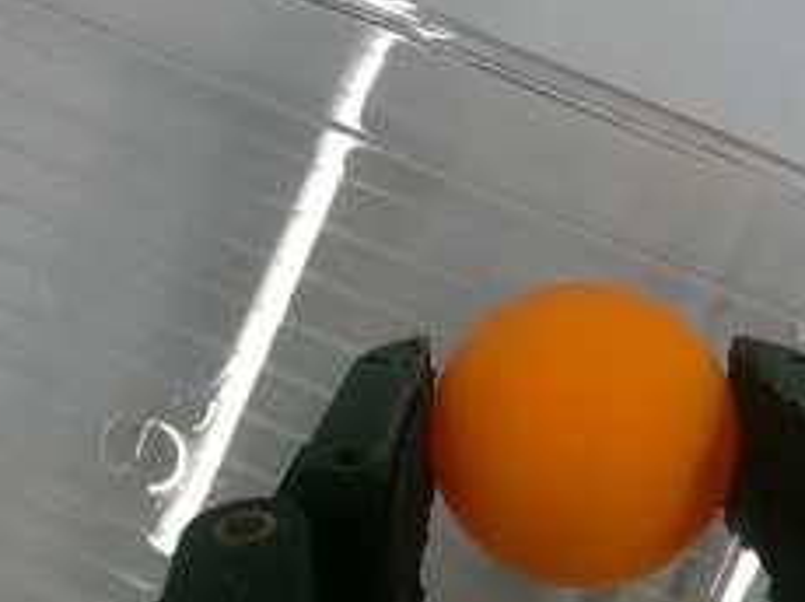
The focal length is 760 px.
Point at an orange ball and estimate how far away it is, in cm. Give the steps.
Pixel: (582, 411)
Opposite edges: (477, 327), (690, 540)
Apparent size = √((690 - 477)² + (540 - 327)²) = 301 px
True size ≈ 3.3 cm
Depth = focal length · true size / apparent size = 760 · 3.3 / 301 = 8.3 cm
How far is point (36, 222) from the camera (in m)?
0.163
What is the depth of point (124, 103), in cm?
16.0
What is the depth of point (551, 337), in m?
0.083
